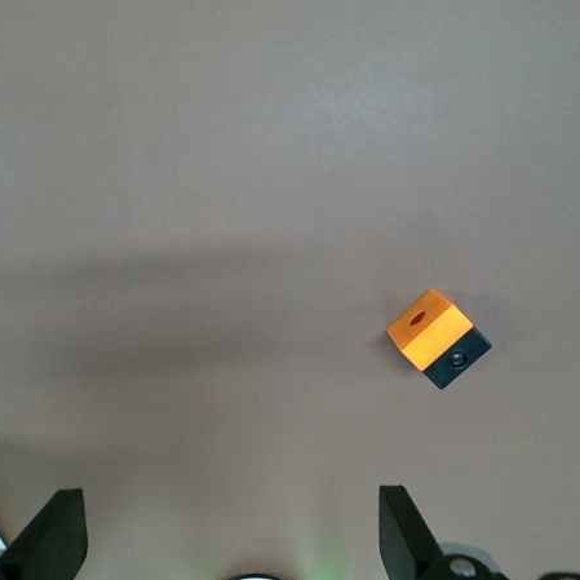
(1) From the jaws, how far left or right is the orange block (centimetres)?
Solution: Right: 17.8 cm.
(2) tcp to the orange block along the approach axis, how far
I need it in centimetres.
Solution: 34.4 cm.
